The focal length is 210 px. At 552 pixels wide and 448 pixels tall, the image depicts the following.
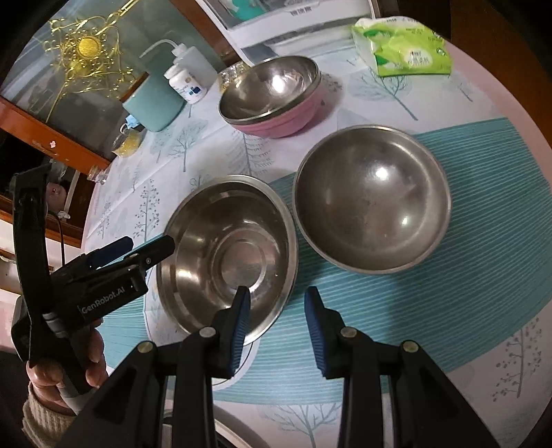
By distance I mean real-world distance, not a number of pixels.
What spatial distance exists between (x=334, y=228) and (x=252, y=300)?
10.4 centimetres

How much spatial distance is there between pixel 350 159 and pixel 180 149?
1.004 feet

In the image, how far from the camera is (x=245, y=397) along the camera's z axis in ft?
0.558

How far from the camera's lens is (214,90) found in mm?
351

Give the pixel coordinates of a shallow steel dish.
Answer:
(206, 234)

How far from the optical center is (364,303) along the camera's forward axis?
15.7 centimetres

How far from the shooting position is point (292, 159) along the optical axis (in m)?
0.221

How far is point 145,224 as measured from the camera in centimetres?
30.7

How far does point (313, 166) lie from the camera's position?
146 mm

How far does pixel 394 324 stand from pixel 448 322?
5.1cm

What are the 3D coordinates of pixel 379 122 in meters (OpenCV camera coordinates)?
(0.115, -0.129, 0.190)

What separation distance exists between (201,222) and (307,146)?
0.462 ft

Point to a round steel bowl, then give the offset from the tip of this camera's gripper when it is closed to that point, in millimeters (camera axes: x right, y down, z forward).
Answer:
(373, 200), offset (74, -65, 21)

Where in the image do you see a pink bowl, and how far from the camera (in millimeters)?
[286,120], 182 millimeters

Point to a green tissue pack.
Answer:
(403, 45)

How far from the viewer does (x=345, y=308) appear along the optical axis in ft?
0.531

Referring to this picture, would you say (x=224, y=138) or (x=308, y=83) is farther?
(x=224, y=138)

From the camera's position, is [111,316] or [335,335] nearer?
[335,335]

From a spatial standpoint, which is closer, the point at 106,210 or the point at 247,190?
the point at 247,190

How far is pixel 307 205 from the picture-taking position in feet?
0.476

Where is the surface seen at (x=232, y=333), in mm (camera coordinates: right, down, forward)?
(-19, 41, 82)
